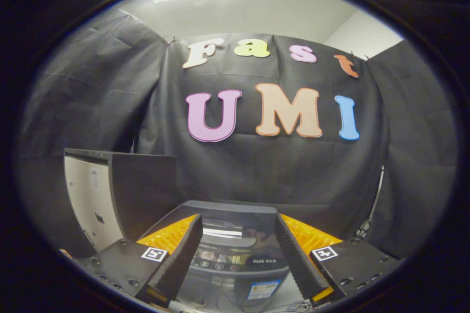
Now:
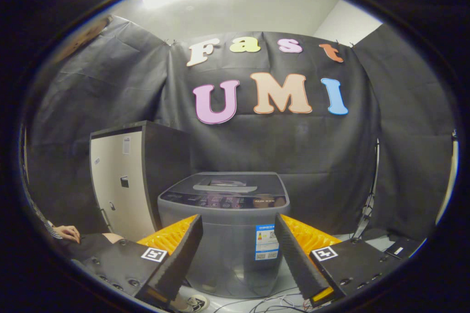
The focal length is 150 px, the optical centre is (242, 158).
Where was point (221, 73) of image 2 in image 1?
[221, 79]
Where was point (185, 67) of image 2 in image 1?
[180, 69]
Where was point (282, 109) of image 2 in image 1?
[289, 131]
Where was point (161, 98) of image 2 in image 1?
[149, 104]
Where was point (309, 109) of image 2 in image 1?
[319, 133]
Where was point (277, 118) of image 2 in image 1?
[282, 141]
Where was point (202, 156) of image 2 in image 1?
[191, 179]
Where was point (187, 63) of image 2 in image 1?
[184, 65]
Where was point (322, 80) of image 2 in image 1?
[336, 97]
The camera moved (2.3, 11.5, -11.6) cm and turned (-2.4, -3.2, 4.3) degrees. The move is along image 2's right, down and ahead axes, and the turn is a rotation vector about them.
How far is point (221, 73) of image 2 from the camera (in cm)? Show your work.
Same point in image 1: (221, 79)
Lens distortion: too large to triangulate
Estimated depth ≈ 78.6 cm
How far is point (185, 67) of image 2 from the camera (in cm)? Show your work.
Same point in image 1: (180, 69)
Lens distortion: too large to triangulate
Estimated depth ≈ 82.0 cm
